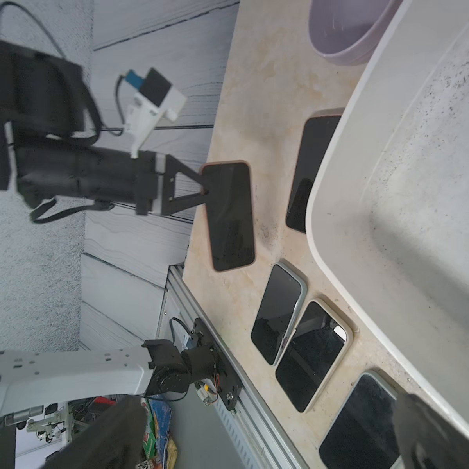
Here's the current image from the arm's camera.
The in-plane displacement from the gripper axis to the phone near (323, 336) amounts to 0.068 meters right and 0.167 meters down.
